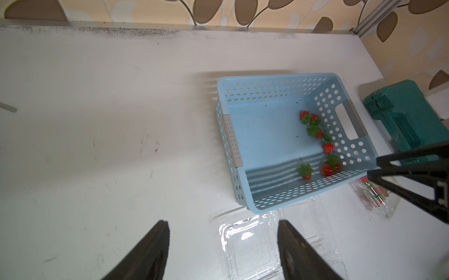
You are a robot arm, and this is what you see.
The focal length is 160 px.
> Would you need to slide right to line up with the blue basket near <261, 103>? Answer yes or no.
Yes
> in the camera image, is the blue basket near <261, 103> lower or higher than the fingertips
Higher
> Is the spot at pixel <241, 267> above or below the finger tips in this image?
Below
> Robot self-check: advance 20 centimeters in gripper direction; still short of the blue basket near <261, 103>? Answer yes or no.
Yes
